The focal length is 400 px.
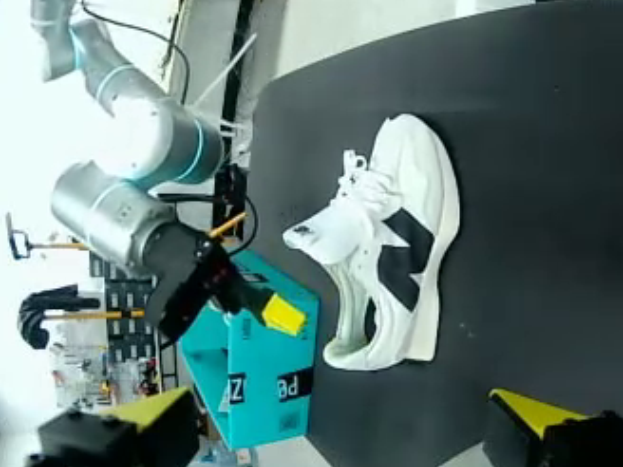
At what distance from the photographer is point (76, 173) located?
457 mm

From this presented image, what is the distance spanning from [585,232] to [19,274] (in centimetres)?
364.0

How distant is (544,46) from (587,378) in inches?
12.29

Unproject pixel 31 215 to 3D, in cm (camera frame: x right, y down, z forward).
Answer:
(-228.9, -18.1, 268.1)

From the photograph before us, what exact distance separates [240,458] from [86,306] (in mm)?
1814

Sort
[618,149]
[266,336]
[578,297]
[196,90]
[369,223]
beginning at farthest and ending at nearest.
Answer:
[196,90] → [266,336] → [369,223] → [578,297] → [618,149]

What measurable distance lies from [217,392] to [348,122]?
619 mm

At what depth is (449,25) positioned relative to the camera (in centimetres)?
41.7

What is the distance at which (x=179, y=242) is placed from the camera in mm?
409

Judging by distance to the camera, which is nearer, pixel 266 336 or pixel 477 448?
pixel 477 448

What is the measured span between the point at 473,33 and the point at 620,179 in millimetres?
235

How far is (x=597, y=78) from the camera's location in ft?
0.87

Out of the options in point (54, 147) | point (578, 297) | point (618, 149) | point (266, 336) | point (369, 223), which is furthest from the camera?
point (54, 147)

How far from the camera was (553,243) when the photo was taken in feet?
1.02

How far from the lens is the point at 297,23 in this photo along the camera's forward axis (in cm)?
248.5

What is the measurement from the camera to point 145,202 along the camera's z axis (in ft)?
1.43

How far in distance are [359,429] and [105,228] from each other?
460 millimetres

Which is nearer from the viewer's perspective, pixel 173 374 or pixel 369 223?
pixel 369 223

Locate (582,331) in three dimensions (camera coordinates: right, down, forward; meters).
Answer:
(0.233, 0.082, 0.281)

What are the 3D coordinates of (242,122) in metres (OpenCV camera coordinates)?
(-0.597, -0.953, 3.310)

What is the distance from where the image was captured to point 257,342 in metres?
0.61

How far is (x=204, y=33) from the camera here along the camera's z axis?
125.41 inches

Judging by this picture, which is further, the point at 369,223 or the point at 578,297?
the point at 369,223
